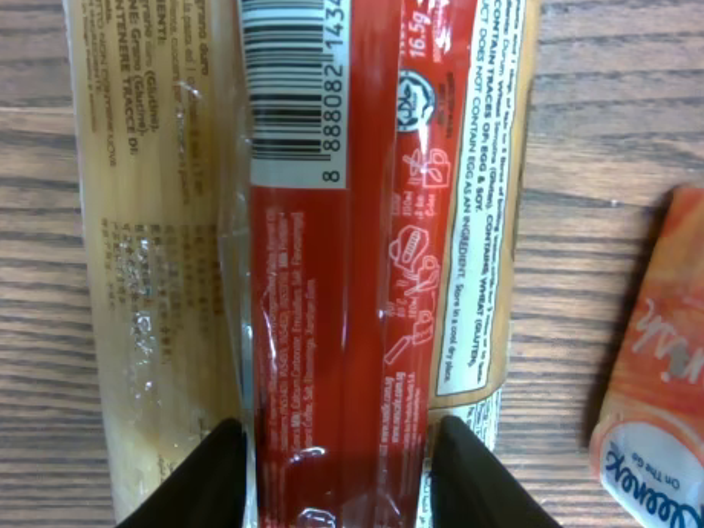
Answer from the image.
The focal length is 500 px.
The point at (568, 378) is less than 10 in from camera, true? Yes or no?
yes
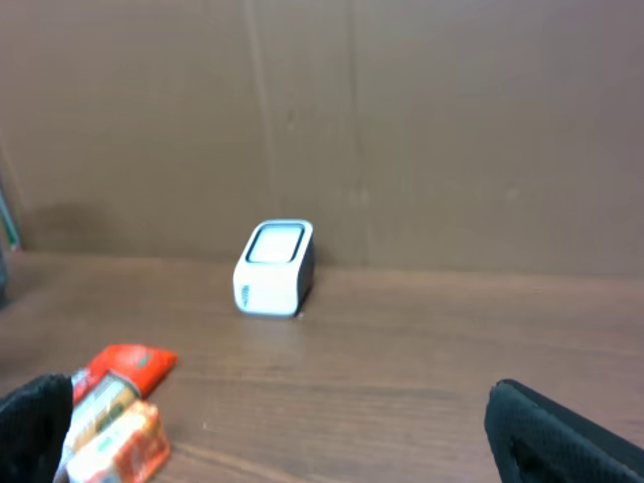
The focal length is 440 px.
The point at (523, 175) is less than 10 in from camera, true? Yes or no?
no
